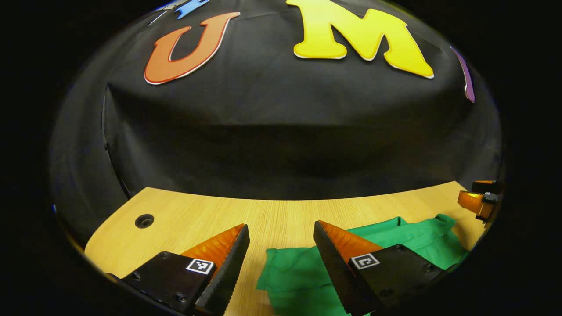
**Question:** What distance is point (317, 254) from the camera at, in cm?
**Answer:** 15.2

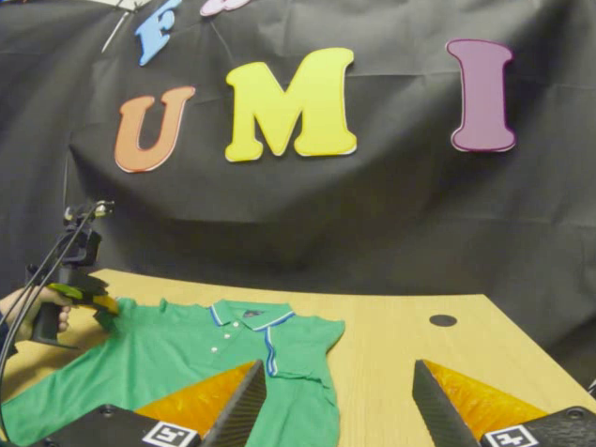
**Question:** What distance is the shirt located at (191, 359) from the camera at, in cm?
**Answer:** 39.0

